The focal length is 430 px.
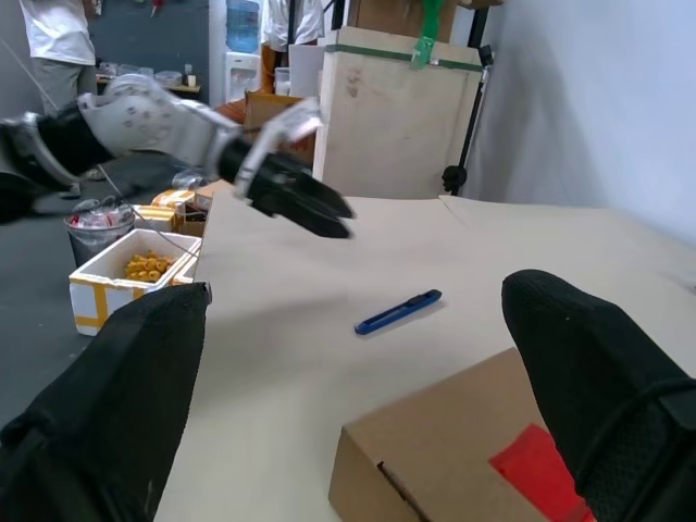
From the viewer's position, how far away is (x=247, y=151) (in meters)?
0.36

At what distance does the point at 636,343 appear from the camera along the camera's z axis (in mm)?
65

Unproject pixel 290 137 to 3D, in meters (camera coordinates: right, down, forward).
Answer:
(-0.041, -0.106, 0.377)

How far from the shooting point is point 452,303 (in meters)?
0.46

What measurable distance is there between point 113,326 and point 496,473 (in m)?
0.19

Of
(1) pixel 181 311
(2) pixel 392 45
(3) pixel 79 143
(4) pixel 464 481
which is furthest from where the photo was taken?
(2) pixel 392 45

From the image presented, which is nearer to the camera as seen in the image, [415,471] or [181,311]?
[181,311]

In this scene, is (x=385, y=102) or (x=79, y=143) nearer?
(x=79, y=143)

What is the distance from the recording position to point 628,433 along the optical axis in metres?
0.06

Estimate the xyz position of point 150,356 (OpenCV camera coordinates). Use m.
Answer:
(-0.031, 0.017, 0.071)

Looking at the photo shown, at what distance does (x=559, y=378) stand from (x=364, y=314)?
0.35 m

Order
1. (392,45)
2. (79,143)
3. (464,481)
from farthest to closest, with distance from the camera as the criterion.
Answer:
(392,45), (79,143), (464,481)

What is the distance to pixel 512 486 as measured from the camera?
19.2 centimetres

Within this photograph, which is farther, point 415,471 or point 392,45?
point 392,45

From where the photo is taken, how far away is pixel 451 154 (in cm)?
113.7

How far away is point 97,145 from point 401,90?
2.709 ft

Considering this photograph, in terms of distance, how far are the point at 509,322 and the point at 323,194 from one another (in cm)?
28.0

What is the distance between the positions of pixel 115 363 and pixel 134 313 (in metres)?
0.01

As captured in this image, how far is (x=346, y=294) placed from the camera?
45.6cm

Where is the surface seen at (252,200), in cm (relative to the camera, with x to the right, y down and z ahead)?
(-7.2, -4.8, 36.3)

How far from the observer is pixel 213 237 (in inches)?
21.53

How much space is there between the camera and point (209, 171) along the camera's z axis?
0.37 m

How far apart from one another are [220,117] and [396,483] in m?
0.32
